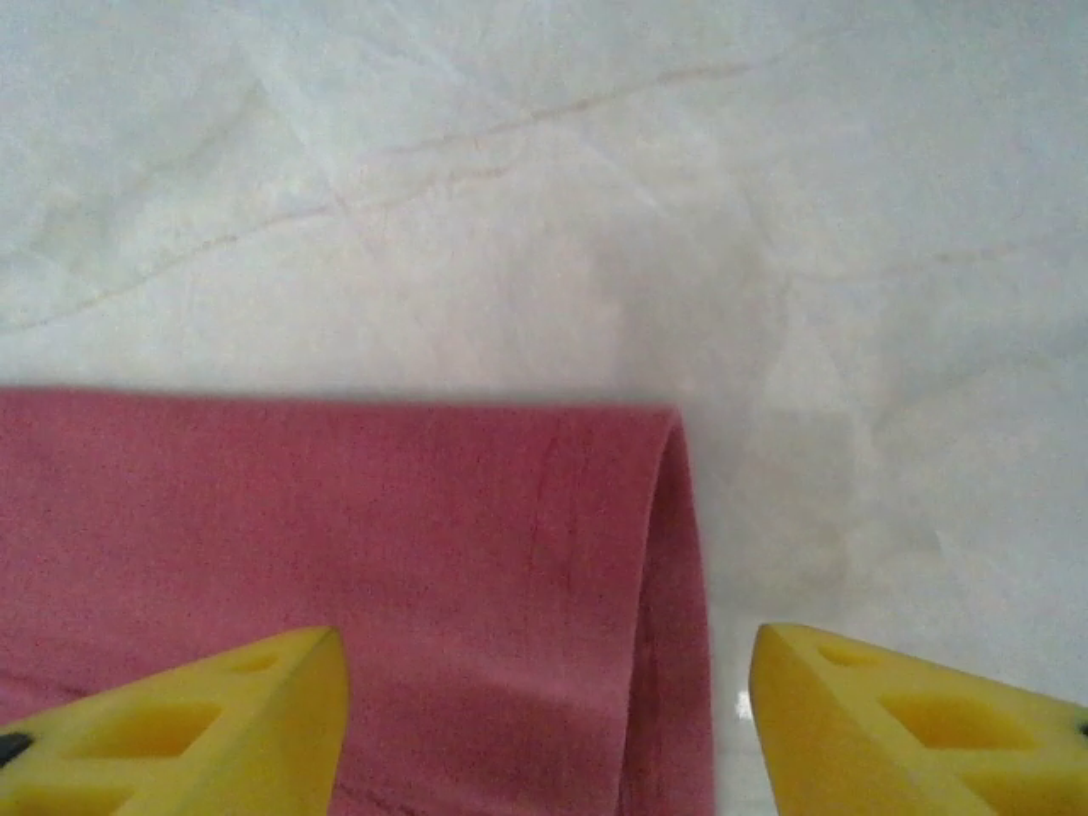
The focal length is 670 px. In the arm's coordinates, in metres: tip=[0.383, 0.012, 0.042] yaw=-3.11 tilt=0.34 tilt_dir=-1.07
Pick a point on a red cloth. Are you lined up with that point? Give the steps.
Red cloth: pixel (500, 556)
Going straight down, the gripper lands at: (564, 602)
Offset right in the picture ≈ -0.011 m
Offset up in the picture ≈ 0.007 m
Picture right, in the arm's axes = (cos(yaw), sin(yaw)) = (cos(-3.11), sin(-3.11)) = (-1.000, -0.032)
Picture up, in the arm's axes = (-sin(yaw), cos(yaw)) = (0.032, -1.000)
Move = offset right × picture right + offset up × picture up = -0.011 × (-1.000, -0.032) + 0.007 × (0.032, -1.000) = (0.011, -0.007) m
Target = tip + move = (0.383, 0.012) + (0.011, -0.007) = (0.394, 0.005) m
Length of the move = √(0.011² + (-0.007)²) = 0.013 m
Lined up (within 0.02 m)? 0.013 < 0.02, so yes
